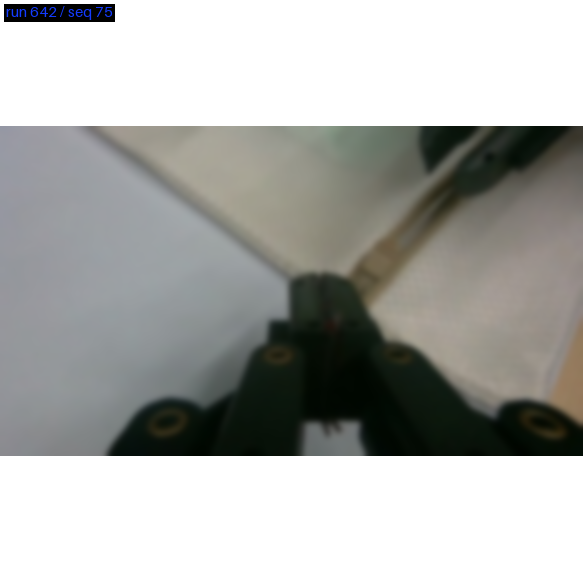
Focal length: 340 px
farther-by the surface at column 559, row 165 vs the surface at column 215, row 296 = 61 millimetres
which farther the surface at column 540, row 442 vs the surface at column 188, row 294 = the surface at column 188, row 294
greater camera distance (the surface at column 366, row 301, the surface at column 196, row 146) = the surface at column 196, row 146
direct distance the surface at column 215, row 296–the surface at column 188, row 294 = 12 millimetres
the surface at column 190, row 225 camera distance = 170 millimetres
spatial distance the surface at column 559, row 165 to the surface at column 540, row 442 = 229 millimetres
